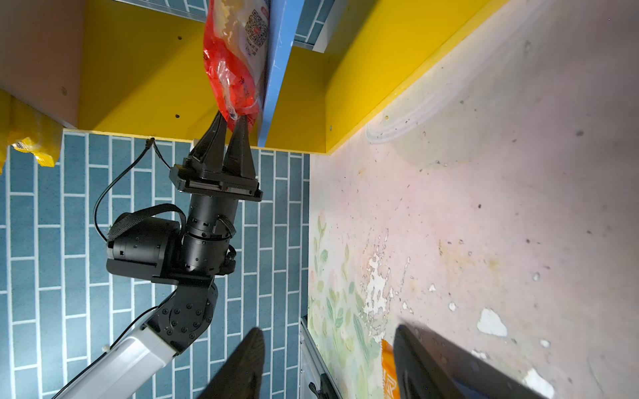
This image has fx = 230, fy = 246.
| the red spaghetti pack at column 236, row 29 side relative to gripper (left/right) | Left. |
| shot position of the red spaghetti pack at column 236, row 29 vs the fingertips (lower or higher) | Higher. |
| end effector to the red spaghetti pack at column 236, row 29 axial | 0.20m. |
